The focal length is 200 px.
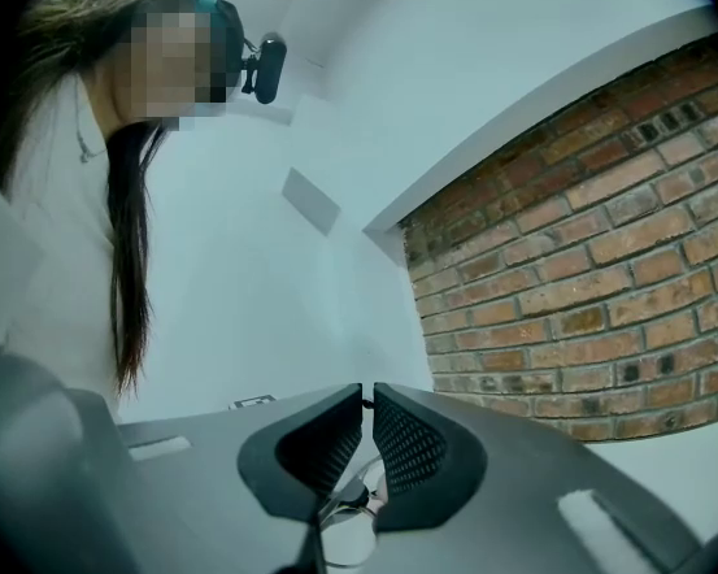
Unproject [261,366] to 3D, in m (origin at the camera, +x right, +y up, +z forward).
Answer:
(-0.251, -0.203, 0.457)

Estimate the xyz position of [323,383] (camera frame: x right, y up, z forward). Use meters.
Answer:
(-0.098, -0.264, 0.501)

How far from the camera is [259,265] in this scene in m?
0.537

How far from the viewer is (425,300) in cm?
58.7

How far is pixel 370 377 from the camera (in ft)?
1.653

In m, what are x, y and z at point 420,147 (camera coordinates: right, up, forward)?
(0.142, 0.337, 0.399)

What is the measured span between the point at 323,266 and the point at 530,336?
0.581 metres

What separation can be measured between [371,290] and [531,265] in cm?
41.6

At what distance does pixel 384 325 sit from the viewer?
559 millimetres

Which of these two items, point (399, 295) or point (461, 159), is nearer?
point (461, 159)

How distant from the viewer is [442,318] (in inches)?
20.93

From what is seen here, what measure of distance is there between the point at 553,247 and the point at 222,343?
79.0 cm

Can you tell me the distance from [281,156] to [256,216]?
0.998 ft

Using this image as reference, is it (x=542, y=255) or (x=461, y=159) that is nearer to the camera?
(x=542, y=255)

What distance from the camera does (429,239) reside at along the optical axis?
575mm

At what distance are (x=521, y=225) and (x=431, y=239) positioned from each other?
26.1cm

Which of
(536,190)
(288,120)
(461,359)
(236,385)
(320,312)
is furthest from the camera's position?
(288,120)

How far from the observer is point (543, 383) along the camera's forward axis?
0.288m

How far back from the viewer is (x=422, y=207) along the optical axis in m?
0.594

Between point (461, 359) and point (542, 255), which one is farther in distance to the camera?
point (461, 359)

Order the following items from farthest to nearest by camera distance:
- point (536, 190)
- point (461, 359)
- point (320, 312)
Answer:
point (320, 312), point (461, 359), point (536, 190)

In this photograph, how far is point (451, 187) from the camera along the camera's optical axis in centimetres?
49.9

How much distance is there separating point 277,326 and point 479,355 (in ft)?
1.758
